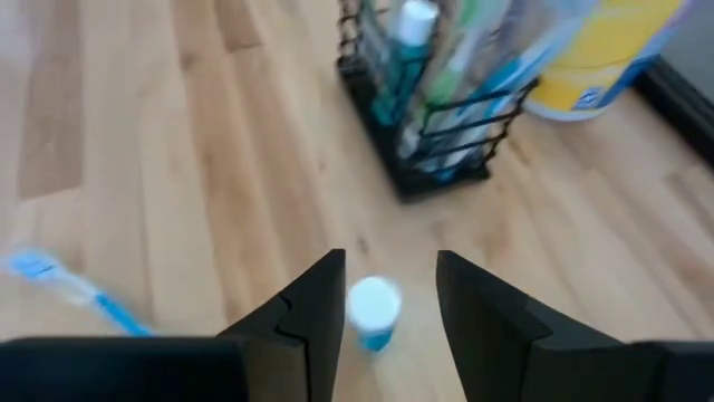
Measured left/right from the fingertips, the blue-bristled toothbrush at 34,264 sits 22.2 cm left.
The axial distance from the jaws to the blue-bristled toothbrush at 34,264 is 10.9 cm.
